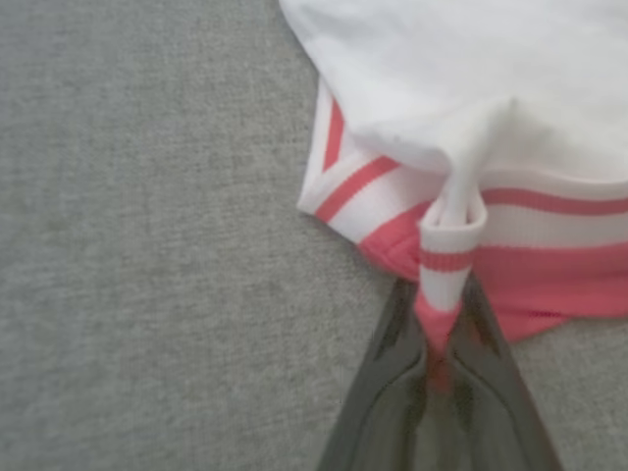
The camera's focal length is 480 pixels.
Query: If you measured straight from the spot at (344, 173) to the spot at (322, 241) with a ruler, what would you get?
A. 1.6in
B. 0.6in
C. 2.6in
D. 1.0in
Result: B
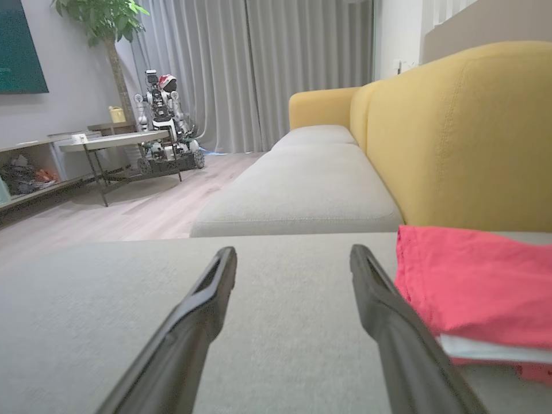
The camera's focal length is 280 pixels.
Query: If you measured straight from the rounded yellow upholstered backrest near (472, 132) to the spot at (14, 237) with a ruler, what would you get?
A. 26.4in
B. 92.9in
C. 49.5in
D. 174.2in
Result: B
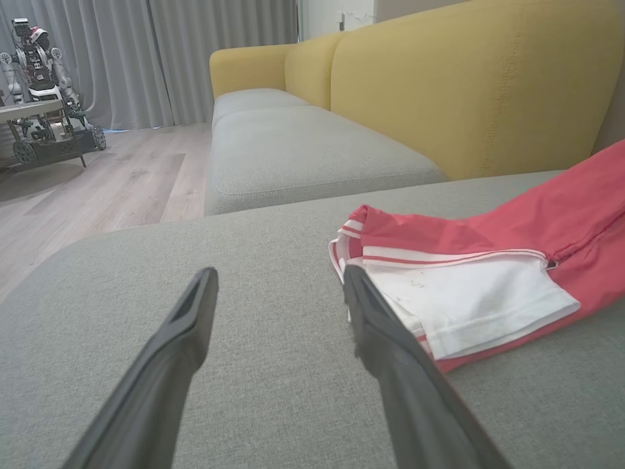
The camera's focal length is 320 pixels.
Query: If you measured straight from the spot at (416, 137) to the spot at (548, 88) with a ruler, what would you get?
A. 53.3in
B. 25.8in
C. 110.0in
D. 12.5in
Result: D
